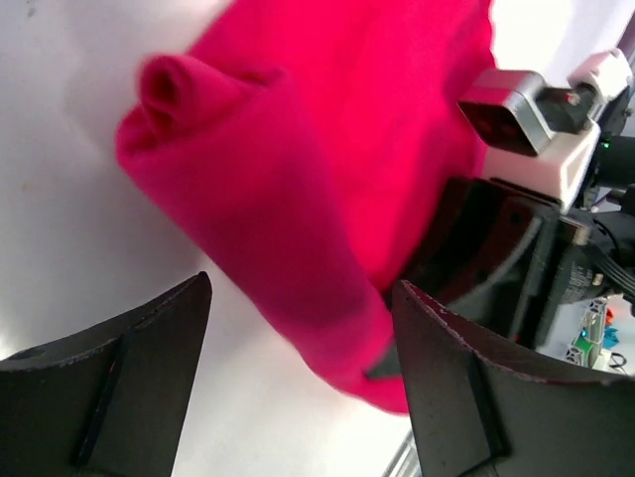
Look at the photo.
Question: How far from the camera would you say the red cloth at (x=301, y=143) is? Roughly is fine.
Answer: about 5 inches

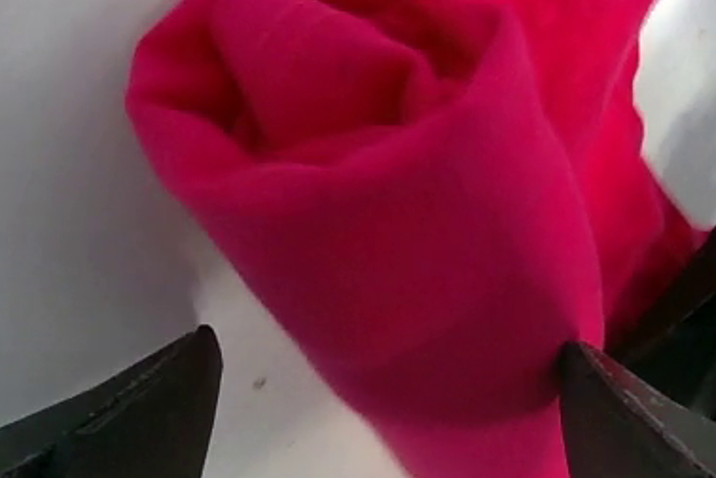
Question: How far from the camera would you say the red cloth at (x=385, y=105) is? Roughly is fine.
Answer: about 5 inches

